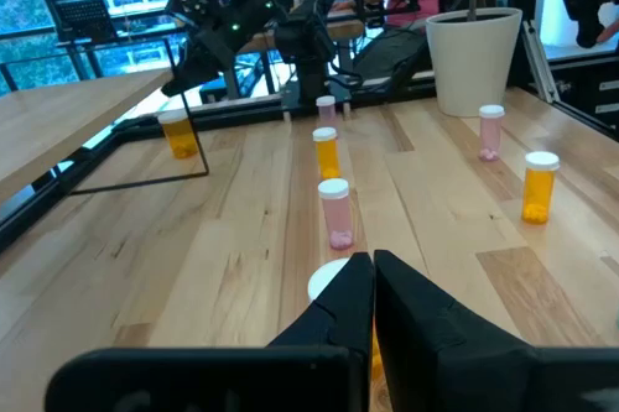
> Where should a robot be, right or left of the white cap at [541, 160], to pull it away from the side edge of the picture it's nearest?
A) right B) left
B
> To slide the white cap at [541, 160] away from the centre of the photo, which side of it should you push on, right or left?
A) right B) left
B
